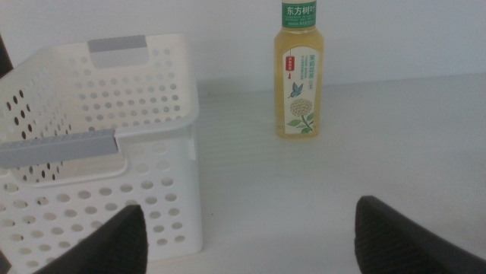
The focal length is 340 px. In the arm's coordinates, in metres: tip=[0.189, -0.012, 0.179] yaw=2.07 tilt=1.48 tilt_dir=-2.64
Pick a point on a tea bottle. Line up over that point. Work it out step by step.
Tea bottle: at (298, 72)
Where the gripper would land: below the image
Error right in the image ≈ 0.062 m
Error up in the image ≈ 0.317 m
Image right, in the arm's axes = (cos(yaw), sin(yaw)) = (cos(2.07), sin(2.07)) = (-0.479, 0.878)
Image up, in the arm's axes = (-sin(yaw), cos(yaw)) = (-0.878, -0.479)
Move = error right × image right + error up × image up = 0.062 × (-0.479, 0.878) + 0.317 × (-0.878, -0.479) = (-0.308, -0.097) m
New position = tip + move = (0.189, -0.012) + (-0.308, -0.097) = (-0.119, -0.109) m
Length of the move = √((-0.308)² + (-0.097)²) = 0.323 m
Lined up before moving (within 0.02 m)? 0.323 ≥ 0.02, so no
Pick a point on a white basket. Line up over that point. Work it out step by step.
White basket: at (99, 152)
Where the gripper would land: below the image
Error right in the image ≈ -0.095 m
Error up in the image ≈ 0.096 m
Image right, in the arm's axes = (cos(yaw), sin(yaw)) = (cos(2.07), sin(2.07)) = (-0.479, 0.878)
Image up, in the arm's axes = (-sin(yaw), cos(yaw)) = (-0.878, -0.479)
Move = error right × image right + error up × image up = -0.095 × (-0.479, 0.878) + 0.096 × (-0.878, -0.479) = (-0.039, -0.129) m
New position = tip + move = (0.189, -0.012) + (-0.039, -0.129) = (0.150, -0.141) m
Length of the move = √((-0.039)² + (-0.129)²) = 0.135 m
Lined up before moving (within 0.02 m)? 0.135 ≥ 0.02, so no
